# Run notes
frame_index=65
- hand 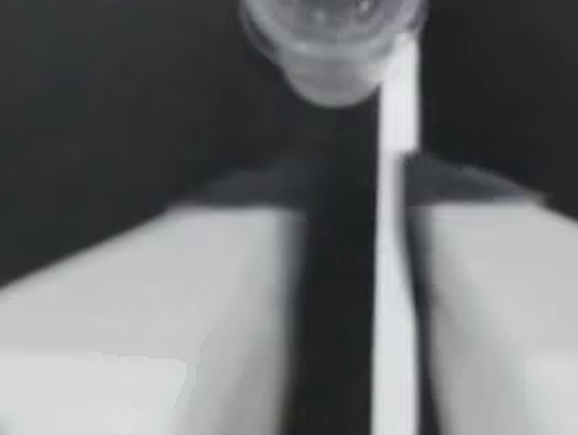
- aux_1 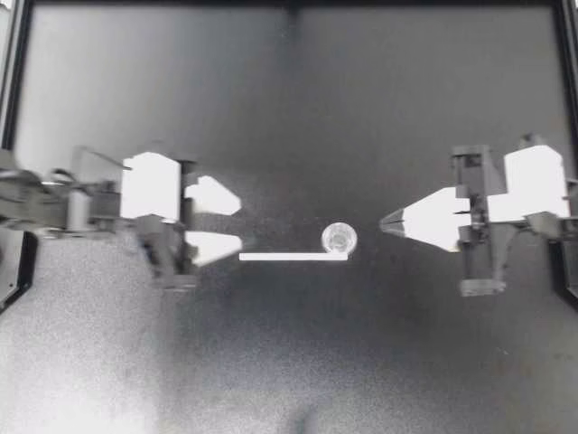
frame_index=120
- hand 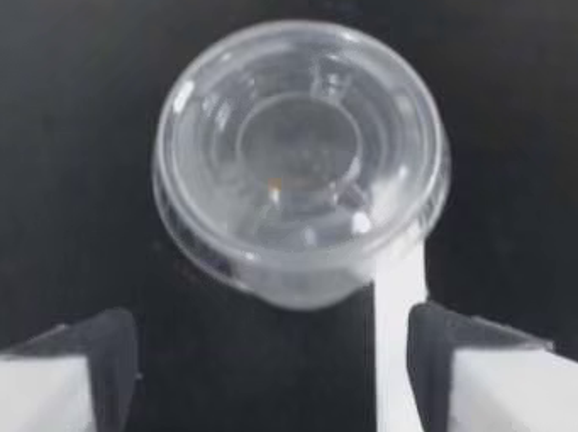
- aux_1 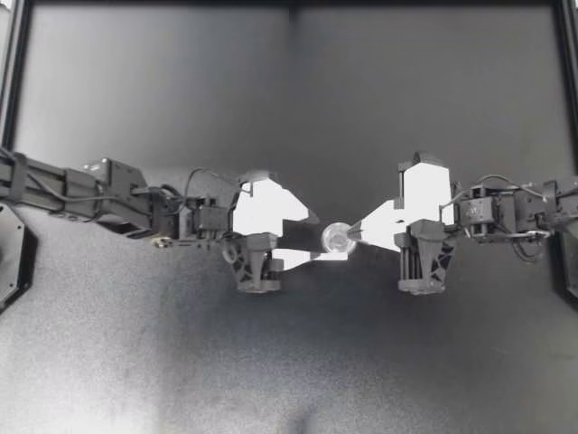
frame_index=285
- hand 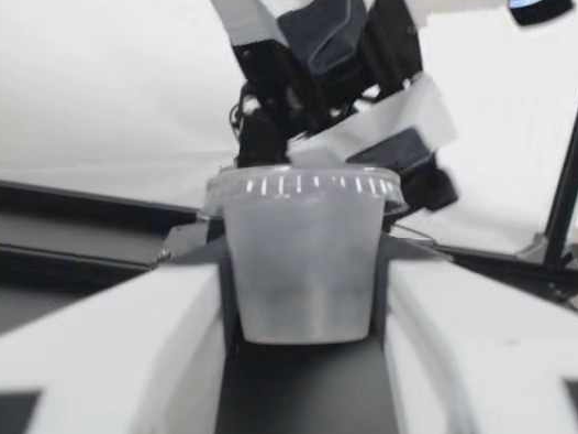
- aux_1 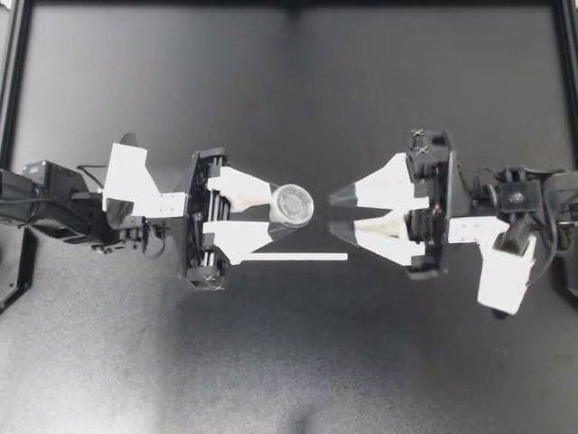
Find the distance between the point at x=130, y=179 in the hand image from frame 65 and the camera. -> Estimated at 307 mm.
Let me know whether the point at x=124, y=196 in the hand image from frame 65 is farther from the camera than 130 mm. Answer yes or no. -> yes
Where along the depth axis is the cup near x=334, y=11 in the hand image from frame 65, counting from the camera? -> 288 mm.
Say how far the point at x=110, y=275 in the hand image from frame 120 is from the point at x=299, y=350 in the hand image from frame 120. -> The distance is about 34 mm.
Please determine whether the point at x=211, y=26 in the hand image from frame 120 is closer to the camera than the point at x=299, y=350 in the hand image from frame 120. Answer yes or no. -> no
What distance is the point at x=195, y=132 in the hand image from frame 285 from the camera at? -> Depth: 879 mm.
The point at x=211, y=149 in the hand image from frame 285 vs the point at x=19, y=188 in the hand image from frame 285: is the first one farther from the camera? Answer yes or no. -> yes
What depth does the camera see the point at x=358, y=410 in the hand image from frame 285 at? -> Maybe 456 mm.
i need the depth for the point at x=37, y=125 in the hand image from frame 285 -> Around 838 mm.
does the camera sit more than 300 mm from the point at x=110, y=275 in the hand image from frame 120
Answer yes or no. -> no
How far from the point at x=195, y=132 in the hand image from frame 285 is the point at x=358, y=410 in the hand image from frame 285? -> Around 508 mm, point to point.
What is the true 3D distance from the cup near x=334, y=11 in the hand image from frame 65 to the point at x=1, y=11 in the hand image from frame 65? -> Around 99 mm, point to point.
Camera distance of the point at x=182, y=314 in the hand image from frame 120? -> Close to 175 mm.
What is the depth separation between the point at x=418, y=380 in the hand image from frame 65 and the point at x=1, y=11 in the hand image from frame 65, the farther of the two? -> Roughly 56 mm.
